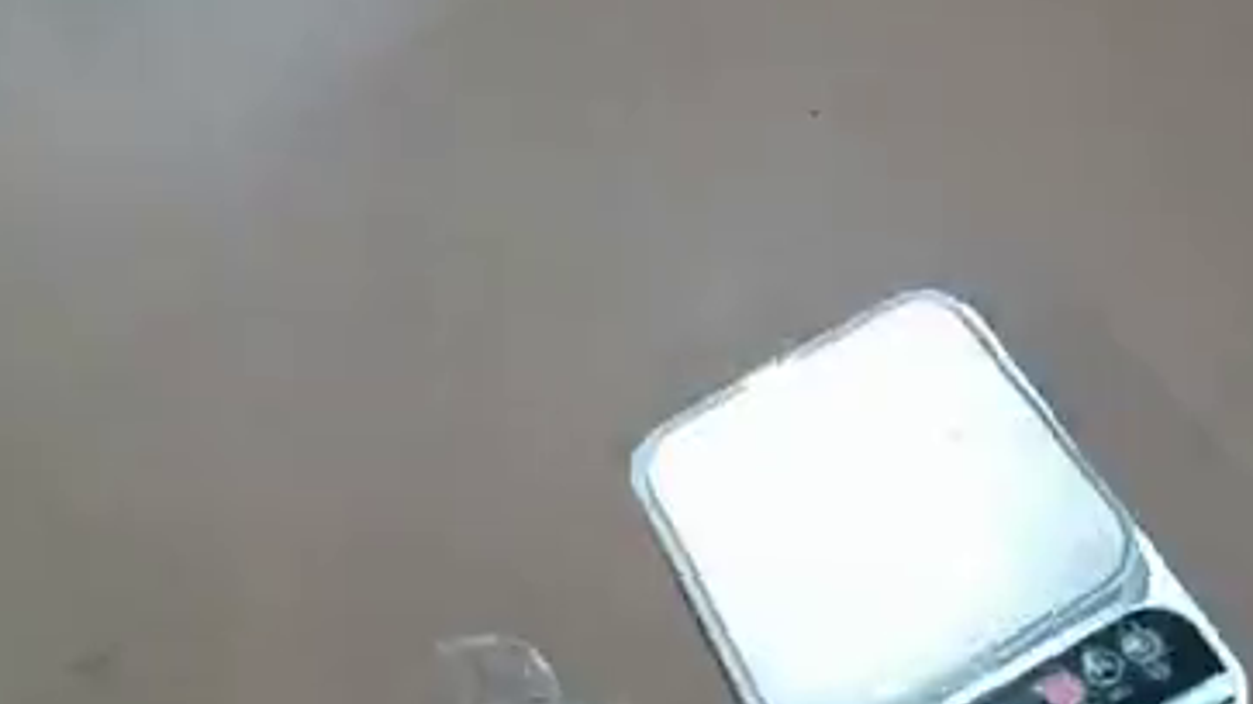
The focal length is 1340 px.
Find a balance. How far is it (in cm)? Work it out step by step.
Location: (957, 640)
Edge pixels: (739, 703), (1106, 489)
Span in pixels = sqrt((1106 - 739)^2 + (703 - 489)^2) = 425 px
True span ≈ 14.3 cm
Distance = focal length * true span / span in pixels = 1340 * 14.3 / 425 = 45.1 cm
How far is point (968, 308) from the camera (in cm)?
51.2
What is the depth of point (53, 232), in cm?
73.3
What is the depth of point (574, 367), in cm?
59.0
